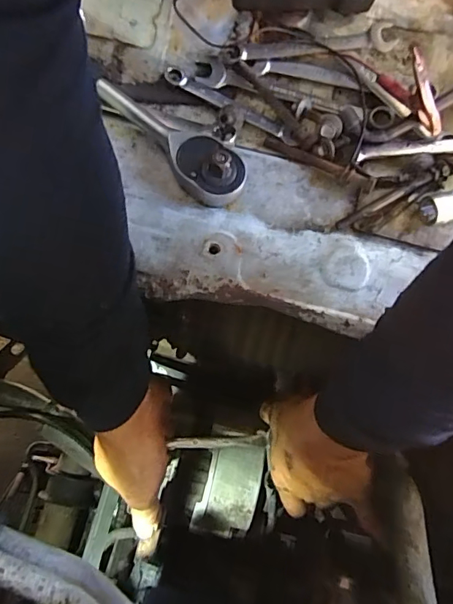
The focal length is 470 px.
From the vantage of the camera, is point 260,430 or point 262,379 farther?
point 262,379

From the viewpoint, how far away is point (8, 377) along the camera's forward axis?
74.4cm

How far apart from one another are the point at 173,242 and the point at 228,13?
0.702 feet

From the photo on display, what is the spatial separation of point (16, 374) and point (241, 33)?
59.2cm

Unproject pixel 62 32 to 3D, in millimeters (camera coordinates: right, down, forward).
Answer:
(-70, -115, 199)

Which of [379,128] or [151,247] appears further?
[379,128]

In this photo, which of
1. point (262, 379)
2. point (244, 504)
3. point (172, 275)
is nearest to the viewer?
point (172, 275)

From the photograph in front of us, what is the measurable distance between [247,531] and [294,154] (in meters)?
0.371

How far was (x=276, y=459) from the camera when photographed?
0.431 metres

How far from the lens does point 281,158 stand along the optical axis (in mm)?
381

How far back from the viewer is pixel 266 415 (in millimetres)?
463

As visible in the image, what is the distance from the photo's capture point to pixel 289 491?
43.6 centimetres

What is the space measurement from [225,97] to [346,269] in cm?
17.7

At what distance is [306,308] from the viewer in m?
0.338

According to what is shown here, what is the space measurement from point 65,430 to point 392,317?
1.770 ft

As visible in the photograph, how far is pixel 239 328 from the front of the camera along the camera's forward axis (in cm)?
46.0

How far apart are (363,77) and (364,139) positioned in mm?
61

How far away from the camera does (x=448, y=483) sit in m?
0.375

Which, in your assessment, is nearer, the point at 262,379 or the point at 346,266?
the point at 346,266

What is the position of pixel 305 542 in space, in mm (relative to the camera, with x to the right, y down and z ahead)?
(116, 353, 701)

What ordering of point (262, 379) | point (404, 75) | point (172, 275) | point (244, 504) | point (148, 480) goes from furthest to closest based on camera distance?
1. point (262, 379)
2. point (244, 504)
3. point (404, 75)
4. point (148, 480)
5. point (172, 275)

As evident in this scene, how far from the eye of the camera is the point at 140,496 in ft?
1.242

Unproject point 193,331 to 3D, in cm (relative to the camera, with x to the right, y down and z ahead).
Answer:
(-3.2, 2.9, 45.7)
